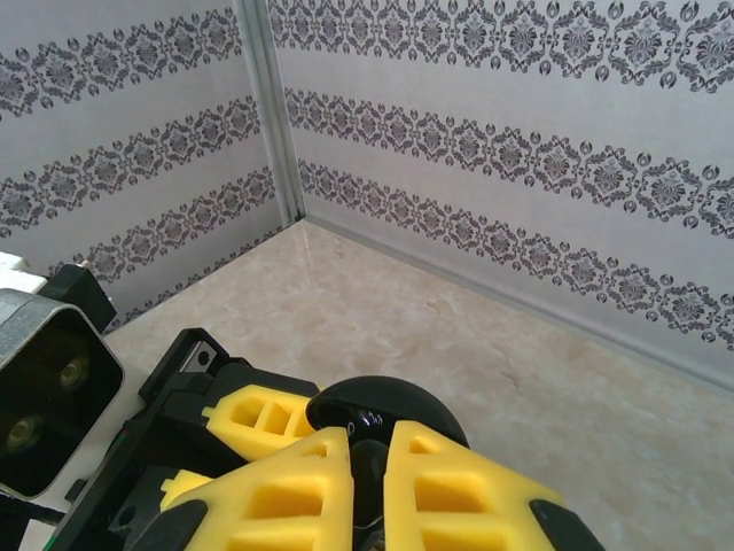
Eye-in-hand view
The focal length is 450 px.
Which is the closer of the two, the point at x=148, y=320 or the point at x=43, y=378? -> Of the two, the point at x=148, y=320 and the point at x=43, y=378, the one nearest the camera is the point at x=43, y=378.
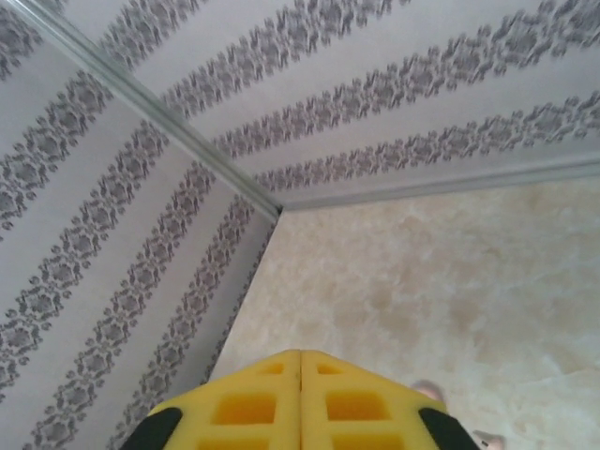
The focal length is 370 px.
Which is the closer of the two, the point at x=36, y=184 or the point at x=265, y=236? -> Of the two, the point at x=36, y=184 and the point at x=265, y=236, the one nearest the camera is the point at x=36, y=184.
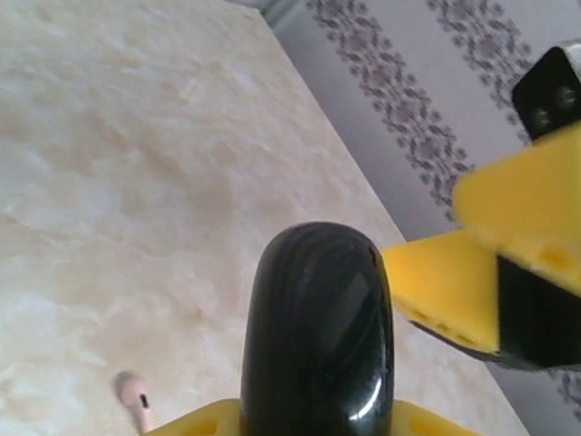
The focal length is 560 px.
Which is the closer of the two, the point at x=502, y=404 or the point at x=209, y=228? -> Of the two, the point at x=502, y=404 and the point at x=209, y=228, the one nearest the camera is the point at x=209, y=228.
